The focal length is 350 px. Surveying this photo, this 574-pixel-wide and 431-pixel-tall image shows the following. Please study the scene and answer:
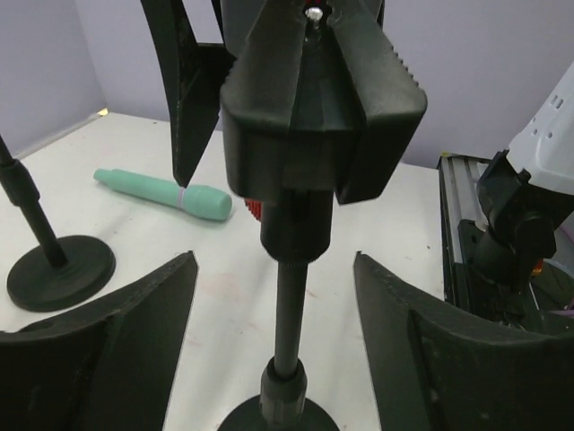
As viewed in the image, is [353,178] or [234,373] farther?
[234,373]

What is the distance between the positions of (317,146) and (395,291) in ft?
0.165

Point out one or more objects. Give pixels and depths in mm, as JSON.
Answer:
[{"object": "mint-green microphone", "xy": [166, 192], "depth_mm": 497}]

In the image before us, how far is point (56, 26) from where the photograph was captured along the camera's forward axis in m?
0.647

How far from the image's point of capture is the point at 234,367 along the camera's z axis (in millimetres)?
329

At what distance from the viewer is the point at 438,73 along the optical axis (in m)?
0.586

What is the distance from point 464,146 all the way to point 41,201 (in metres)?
0.714

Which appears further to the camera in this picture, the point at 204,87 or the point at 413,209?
the point at 413,209

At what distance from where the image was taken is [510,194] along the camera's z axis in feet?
1.102

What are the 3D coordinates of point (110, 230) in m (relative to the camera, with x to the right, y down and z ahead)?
(-0.242, 0.014, 0.472)

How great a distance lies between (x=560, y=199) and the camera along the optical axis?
0.323m

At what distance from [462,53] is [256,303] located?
508 millimetres

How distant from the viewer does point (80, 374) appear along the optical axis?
6.9 cm

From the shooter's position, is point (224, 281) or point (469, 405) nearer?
point (469, 405)

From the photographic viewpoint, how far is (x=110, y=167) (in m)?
0.597

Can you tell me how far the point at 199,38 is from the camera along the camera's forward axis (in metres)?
0.657

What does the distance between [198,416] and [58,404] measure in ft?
0.880

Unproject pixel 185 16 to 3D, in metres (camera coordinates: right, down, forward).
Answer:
(-0.061, -0.118, 0.203)
